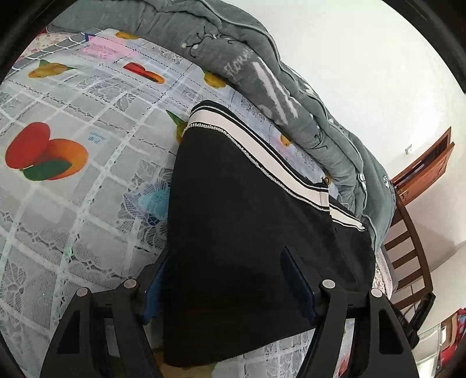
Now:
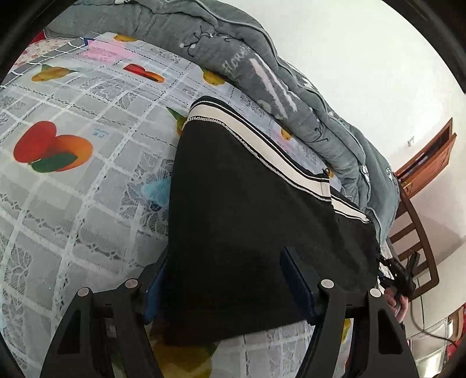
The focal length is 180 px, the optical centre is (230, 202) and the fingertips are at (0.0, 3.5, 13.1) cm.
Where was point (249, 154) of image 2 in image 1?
[250, 164]
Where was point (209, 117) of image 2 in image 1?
[210, 123]
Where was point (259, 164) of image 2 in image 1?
[260, 173]
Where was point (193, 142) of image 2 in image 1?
[193, 149]
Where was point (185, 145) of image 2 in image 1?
[185, 152]
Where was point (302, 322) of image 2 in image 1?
[299, 335]
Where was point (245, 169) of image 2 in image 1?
[247, 181]
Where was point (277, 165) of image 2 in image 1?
[277, 174]
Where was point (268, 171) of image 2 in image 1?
[269, 181]
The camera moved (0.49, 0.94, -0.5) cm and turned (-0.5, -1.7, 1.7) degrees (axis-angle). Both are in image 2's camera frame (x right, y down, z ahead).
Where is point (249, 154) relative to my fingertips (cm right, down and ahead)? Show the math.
Match in image 1: (250, 164)
Lens distortion: small
Without the rotation = (250, 164) rotated by (0.5, 1.7, -1.7) degrees = (254, 162)
Parallax in y = 162 - 154 = 8 px, too small to triangulate
Depth ≈ 18.9 cm
Right of the camera = (x - centre x) · depth / focal length = (249 - 230) · 18.9 / 180 = 2.0 cm
Down from the camera = (y - centre y) · depth / focal length = (154 - 202) · 18.9 / 180 = -5.0 cm
Offset = (right, down, depth) - fingertips = (2.0, -5.0, 18.9) - (0.0, 3.5, 13.1) = (2.0, -8.5, 5.8) cm
Would the fingertips close on that exact spot? no
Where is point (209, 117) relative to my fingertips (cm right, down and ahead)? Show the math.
Match in image 1: (210, 123)
Lens distortion: small
Without the rotation = (210, 123) rotated by (0.5, 1.7, -1.7) degrees = (213, 122)
Parallax in y = 122 - 117 = 5 px, too small to triangulate
Depth ≈ 17.6 cm
Right of the camera ≈ -2.2 cm
Down from the camera ≈ -9.1 cm
Offset = (right, down, depth) - fingertips = (-2.2, -9.1, 17.6) - (0.0, 3.5, 13.1) = (-2.2, -12.6, 4.5) cm
Would the fingertips close on that exact spot? no
